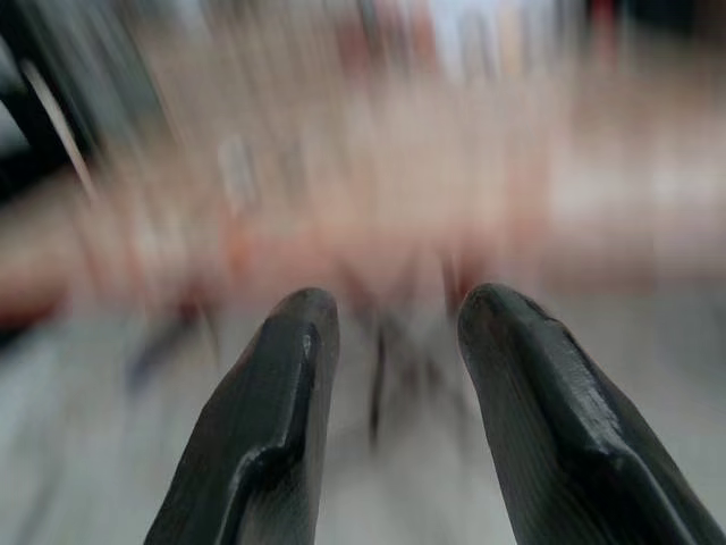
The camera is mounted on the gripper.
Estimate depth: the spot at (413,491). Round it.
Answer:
~84 centimeters
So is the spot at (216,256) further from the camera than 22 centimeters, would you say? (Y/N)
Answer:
Y
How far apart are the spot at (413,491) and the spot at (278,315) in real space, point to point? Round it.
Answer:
~86 centimeters
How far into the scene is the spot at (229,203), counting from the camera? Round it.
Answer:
~48 centimeters
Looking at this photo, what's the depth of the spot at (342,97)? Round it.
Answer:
~108 centimeters
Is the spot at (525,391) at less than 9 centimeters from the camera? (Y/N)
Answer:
Y
